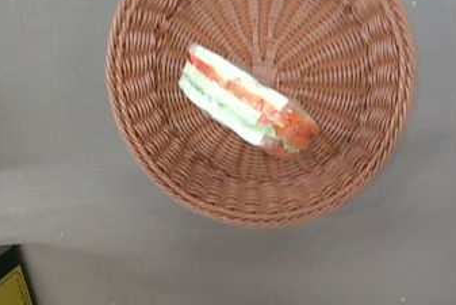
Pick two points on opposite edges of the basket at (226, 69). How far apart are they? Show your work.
Real span ≈ 28.9 cm
Opposite edges: (107, 69), (414, 69)
Span in pixels = 414 − 107 = 307 px
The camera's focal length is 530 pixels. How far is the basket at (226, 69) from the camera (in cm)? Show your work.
Depth = focal length × real span / span in pixels = 530 × 28.9 / 307 = 49.9 cm
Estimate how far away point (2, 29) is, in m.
0.547
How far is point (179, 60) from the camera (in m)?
0.537
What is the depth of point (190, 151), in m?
0.562
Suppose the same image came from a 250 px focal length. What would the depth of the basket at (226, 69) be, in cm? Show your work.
Depth = focal length × real span / span in pixels = 250 × 28.9 / 307 = 23.5 cm
